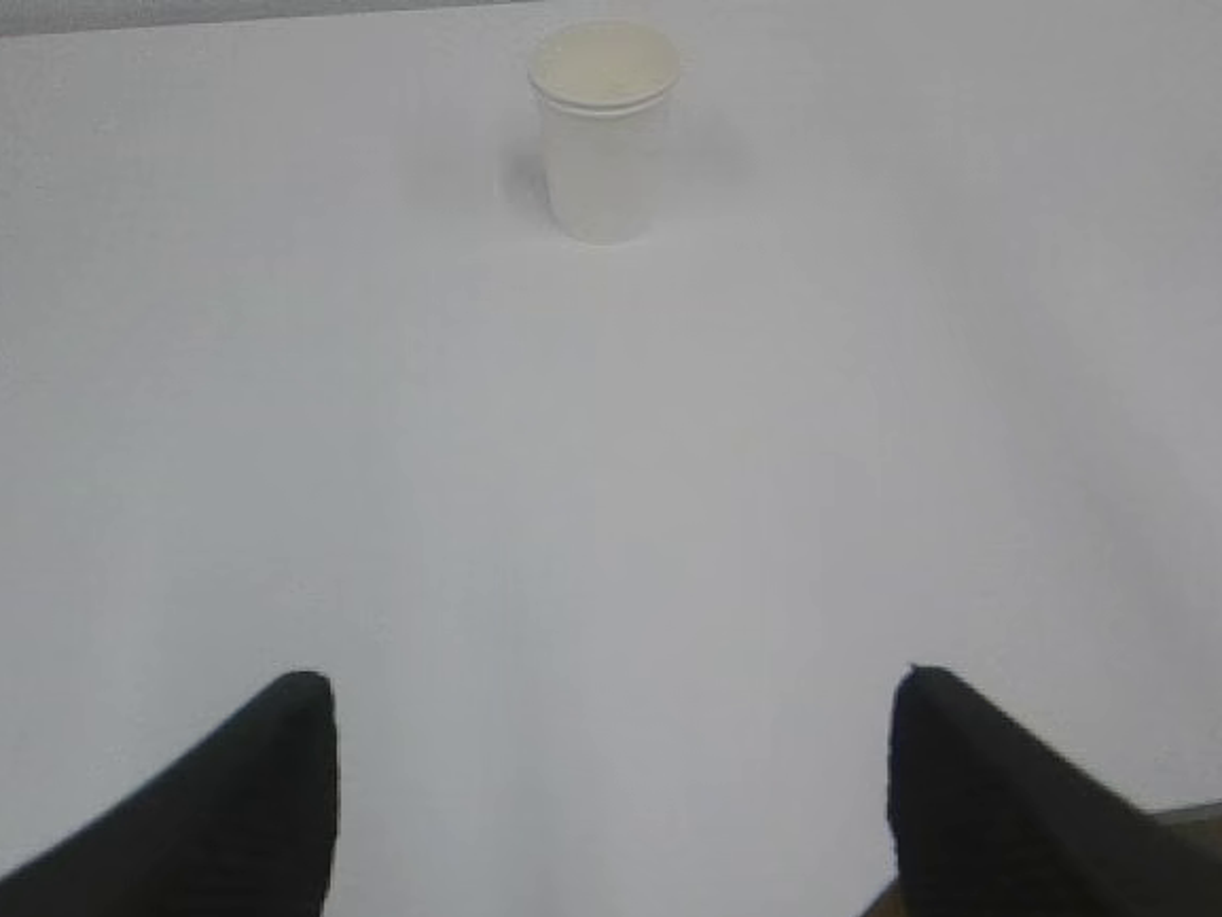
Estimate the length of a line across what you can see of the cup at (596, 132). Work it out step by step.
Physical span ~ 6.0 cm
Endpoints: (541, 132), (666, 132)
Span in the image = 666 - 541 = 125 px
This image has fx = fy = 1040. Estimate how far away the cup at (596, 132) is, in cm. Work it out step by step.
Depth = focal length * physical span / span in the image = 1040 * 6.0 / 125 = 49.9 cm
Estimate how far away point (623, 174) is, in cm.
50.7
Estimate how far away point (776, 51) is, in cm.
65.5
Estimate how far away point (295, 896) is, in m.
0.099
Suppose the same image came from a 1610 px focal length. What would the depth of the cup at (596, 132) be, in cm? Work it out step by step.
Depth = focal length * physical span / span in the image = 1610 * 6.0 / 125 = 77.3 cm
